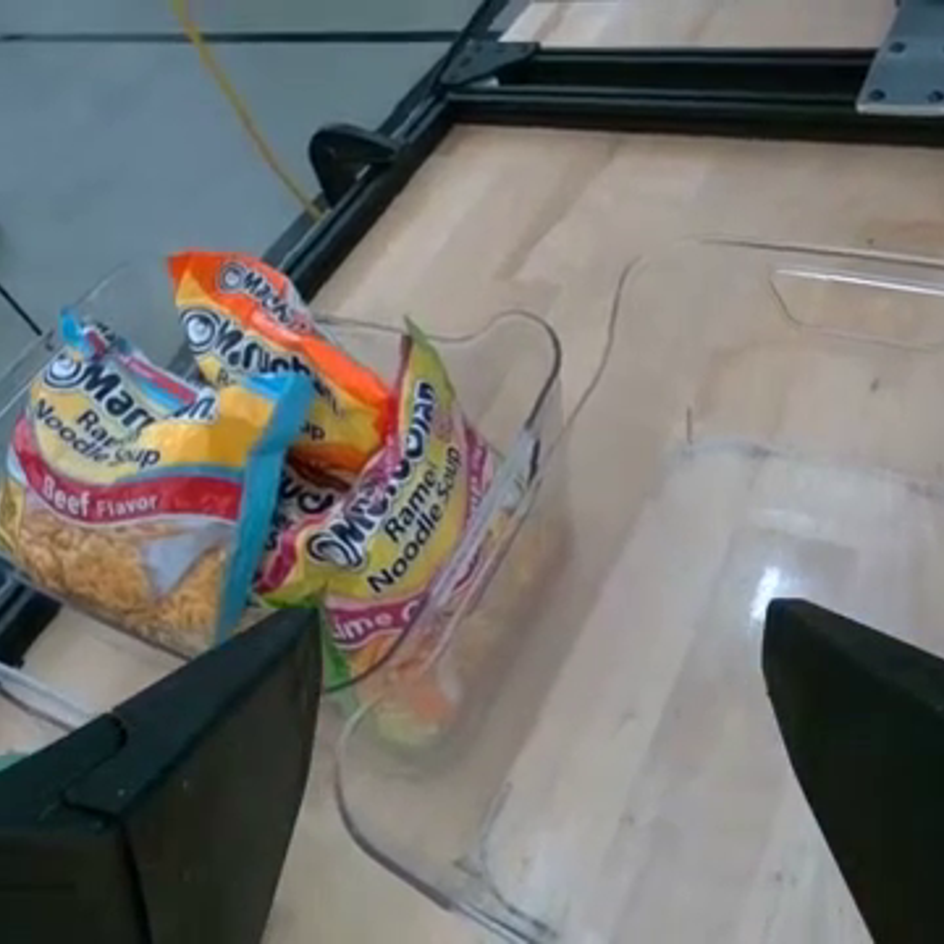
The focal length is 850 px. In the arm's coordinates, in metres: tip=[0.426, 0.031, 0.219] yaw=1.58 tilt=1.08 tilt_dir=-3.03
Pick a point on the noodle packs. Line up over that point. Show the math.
Noodle packs: at (229, 486)
Spot straight below the gripper: below the picture
Error right in the picture ≈ -0.127 m
Error up in the picture ≈ 0.157 m
Picture right, in the arm's axes = (cos(yaw), sin(yaw)) = (cos(1.58), sin(1.58)) = (-0.009, 1.000)
Picture up, in the arm's axes = (-sin(yaw), cos(yaw)) = (-1.000, -0.009)
Move = error right · picture right + error up · picture up = -0.127 · (-0.009, 1.000) + 0.157 · (-1.000, -0.009) = (-0.156, -0.128) m
Goal = tip + move = (0.426, 0.031) + (-0.156, -0.128) = (0.270, -0.097) m
Distance to move = √((-0.156)² + (-0.128)²) = 0.202 m
Lined up to begin with (within 0.02 m)? 0.202 ≥ 0.02, so no
